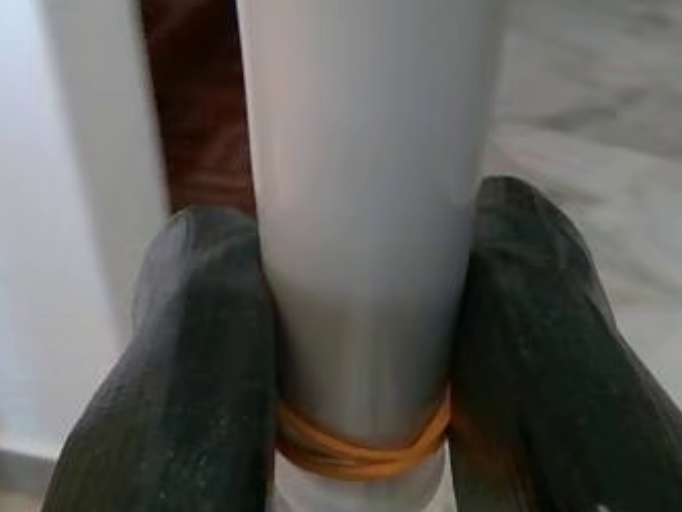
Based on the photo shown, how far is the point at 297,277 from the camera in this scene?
0.077 metres

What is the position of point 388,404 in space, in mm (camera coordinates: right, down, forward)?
(5, 15, 86)

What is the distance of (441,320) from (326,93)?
2.9 centimetres

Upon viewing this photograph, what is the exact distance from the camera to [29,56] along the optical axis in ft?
2.413

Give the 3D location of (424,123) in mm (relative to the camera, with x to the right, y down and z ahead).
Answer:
(7, -11, 68)

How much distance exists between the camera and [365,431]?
8.7 centimetres

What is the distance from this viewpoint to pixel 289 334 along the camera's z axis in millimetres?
82

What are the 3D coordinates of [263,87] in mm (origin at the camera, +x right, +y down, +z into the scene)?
(-6, -14, 68)

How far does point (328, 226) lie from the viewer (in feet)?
0.240

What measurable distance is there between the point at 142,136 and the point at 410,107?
0.847m

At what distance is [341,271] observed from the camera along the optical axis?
0.075 m

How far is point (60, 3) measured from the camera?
72.7cm

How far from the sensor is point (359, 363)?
0.265 ft

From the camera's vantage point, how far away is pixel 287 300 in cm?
7.9
